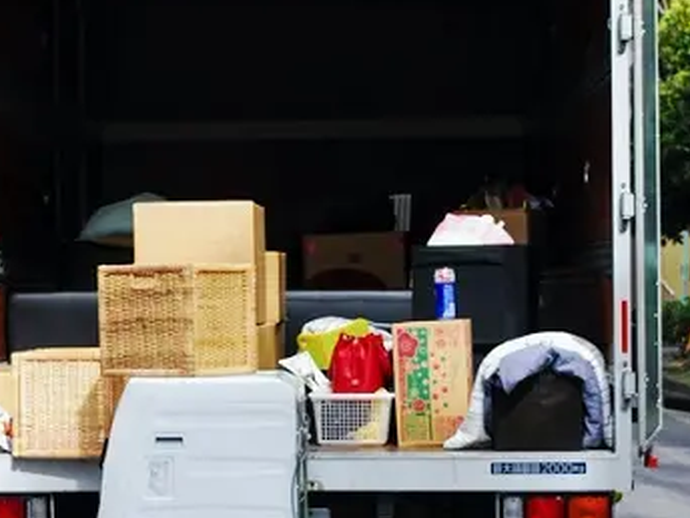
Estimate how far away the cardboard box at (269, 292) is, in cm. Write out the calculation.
Opposite edges: (271, 250), (271, 325)
Actual size ≈ 27.9 cm
Size in the image = 325 - 250 = 75 px
Focal length ≈ 1950 px
Distance from the camera = focal length · actual size / size in the image = 1950 · 27.9 / 75 = 725.4 cm
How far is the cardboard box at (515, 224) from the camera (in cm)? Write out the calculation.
Opposite edges: (460, 212), (547, 225)
Actual size ≈ 37.2 cm
Size in the image = √((547 - 460)² + (225 - 212)²) = 88 px
Distance from the camera = focal length · actual size / size in the image = 1950 · 37.2 / 88 = 824.3 cm
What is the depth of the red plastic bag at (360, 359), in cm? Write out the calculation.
Opposite edges: (329, 369), (391, 369)
Actual size ≈ 22.4 cm
Size in the image = 391 - 329 = 62 px
Distance from the camera = focal length · actual size / size in the image = 1950 · 22.4 / 62 = 704.5 cm
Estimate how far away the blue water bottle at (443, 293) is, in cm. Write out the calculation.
Opposite edges: (444, 267), (446, 319)
Actual size ≈ 20.5 cm
Size in the image = √((446 - 444)² + (319 - 267)²) = 52 px
Distance from the camera = focal length · actual size / size in the image = 1950 · 20.5 / 52 = 768.8 cm
